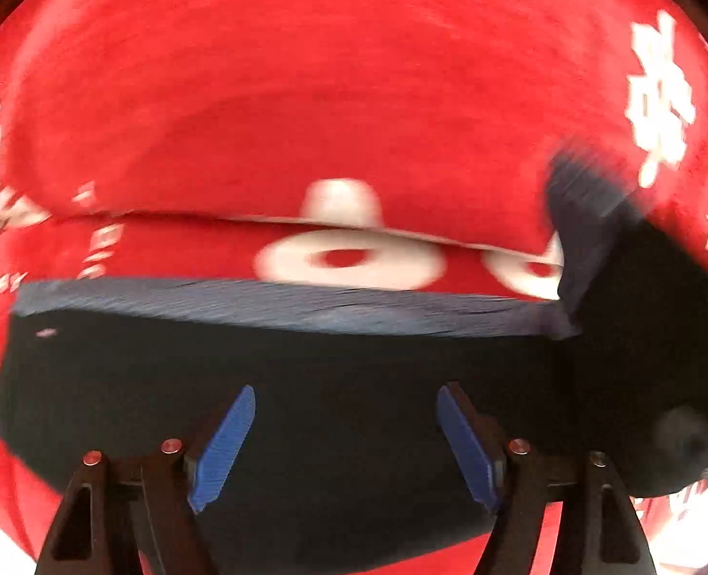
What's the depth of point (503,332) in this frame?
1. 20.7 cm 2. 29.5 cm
1
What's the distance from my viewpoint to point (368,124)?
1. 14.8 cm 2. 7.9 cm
1
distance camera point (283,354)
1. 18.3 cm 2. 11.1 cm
1
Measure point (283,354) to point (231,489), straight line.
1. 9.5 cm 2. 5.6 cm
1
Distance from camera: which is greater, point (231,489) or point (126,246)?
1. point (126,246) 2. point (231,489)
1
